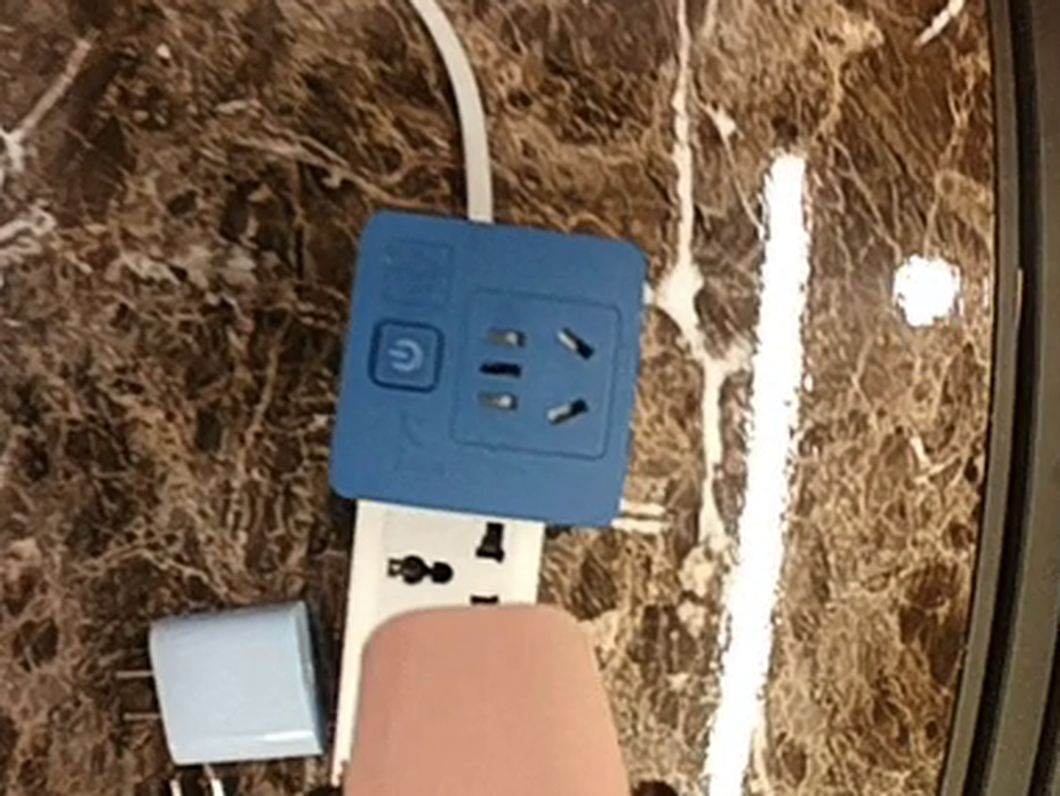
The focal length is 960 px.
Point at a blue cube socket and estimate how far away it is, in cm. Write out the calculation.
Pixel: (491, 340)
Endpoints: (347, 351), (634, 387)
Span in pixels = sqrt((634 - 347)**2 + (387 - 351)**2) = 289 px
Real span ~ 5.8 cm
Depth = focal length * real span / span in pixels = 960 * 5.8 / 289 = 19.3 cm
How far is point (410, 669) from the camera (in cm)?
9.3
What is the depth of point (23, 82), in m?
0.286
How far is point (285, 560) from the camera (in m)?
0.271
